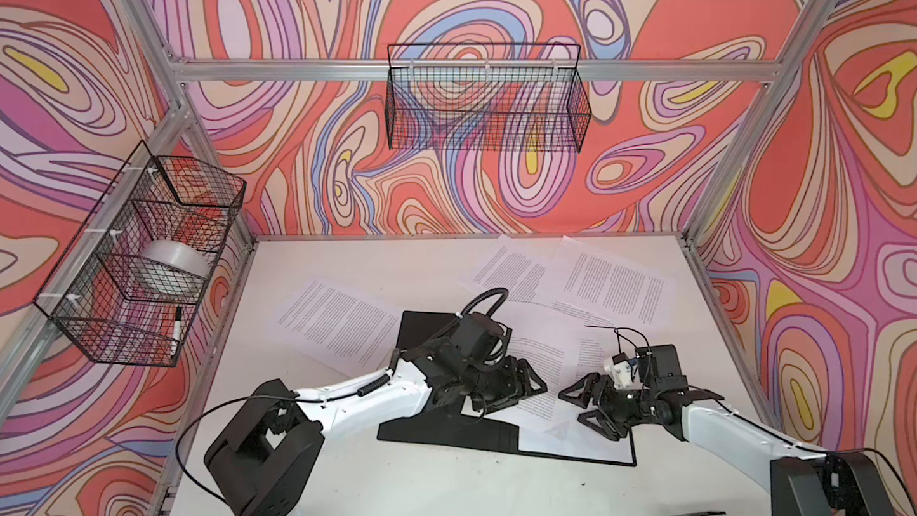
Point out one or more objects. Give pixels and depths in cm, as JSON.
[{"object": "white tape roll", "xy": [167, 270], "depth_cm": 71.3}]
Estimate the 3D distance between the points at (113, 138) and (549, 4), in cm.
80.5
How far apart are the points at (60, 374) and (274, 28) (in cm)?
68.5
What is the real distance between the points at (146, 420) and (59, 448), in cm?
19.6
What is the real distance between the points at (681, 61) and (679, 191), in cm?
35.3
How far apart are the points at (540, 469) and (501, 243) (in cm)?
58.9
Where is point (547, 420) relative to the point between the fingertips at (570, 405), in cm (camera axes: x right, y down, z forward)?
-4.1, 3.0, 0.8
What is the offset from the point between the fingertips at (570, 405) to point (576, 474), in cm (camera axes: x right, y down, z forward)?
0.2, 11.6, -3.6
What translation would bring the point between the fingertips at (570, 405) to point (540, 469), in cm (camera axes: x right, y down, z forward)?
-6.1, 11.1, -2.8
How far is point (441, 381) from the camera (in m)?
0.612
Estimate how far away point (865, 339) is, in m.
0.747
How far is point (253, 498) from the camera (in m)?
0.442
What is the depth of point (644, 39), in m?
0.909
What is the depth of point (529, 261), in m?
1.195
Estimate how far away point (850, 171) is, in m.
0.784
